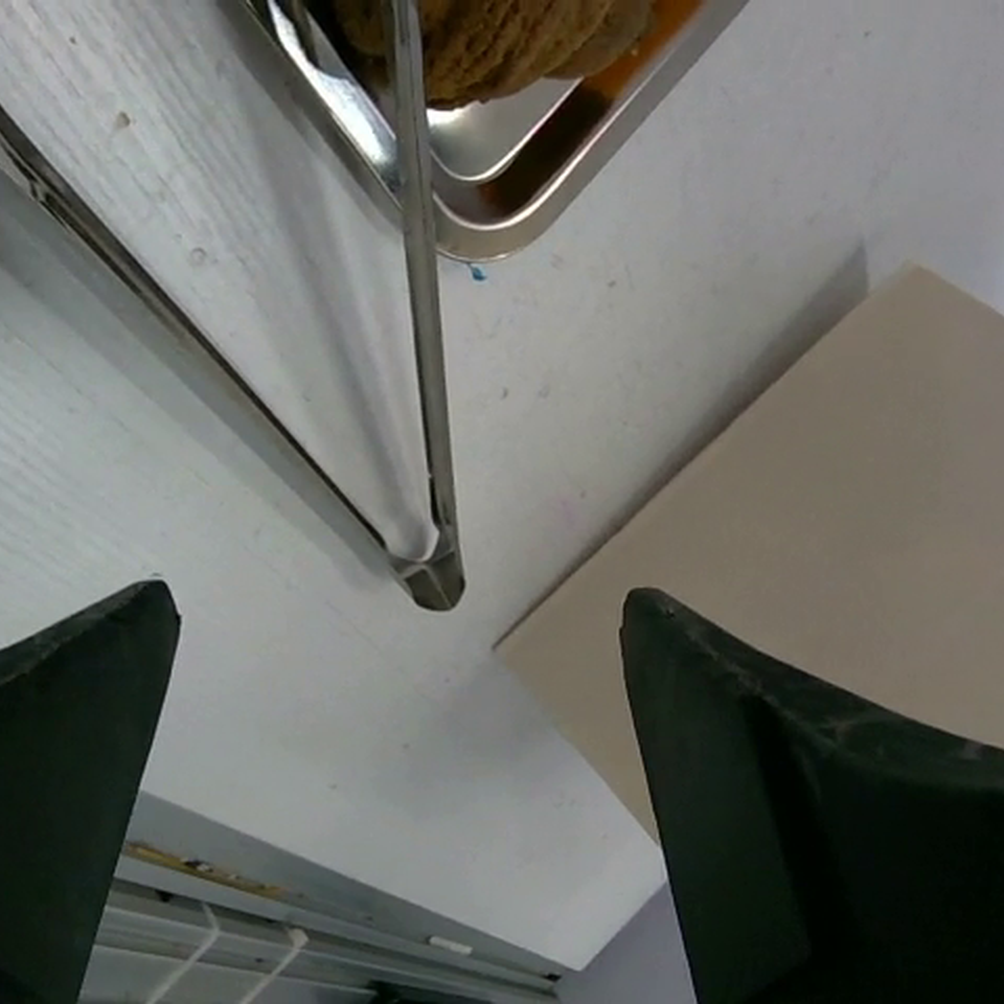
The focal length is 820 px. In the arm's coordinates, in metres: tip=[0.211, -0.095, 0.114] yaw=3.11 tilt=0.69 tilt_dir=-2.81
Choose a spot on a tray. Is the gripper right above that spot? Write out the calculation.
Tray: pixel (515, 157)
Spot straight below the gripper: (168, 384)
Offset right in the image ~ 0.113 m
Offset up in the image ~ 0.041 m
Image right, in the arm's axes = (cos(yaw), sin(yaw)) = (cos(3.11), sin(3.11)) = (-1.000, 0.032)
Image up, in the arm's axes = (-sin(yaw), cos(yaw)) = (-0.032, -1.000)
Move = offset right * image right + offset up * image up = 0.113 * (-1.000, 0.032) + 0.041 * (-0.032, -1.000) = (-0.114, -0.037) m
Goal = tip + move = (0.211, -0.095) + (-0.114, -0.037) = (0.097, -0.132) m
Distance to move = sqrt((-0.114)**2 + (-0.037)**2) = 0.120 m
Lined up (within 0.02 m)? 0.120 >= 0.02, so no
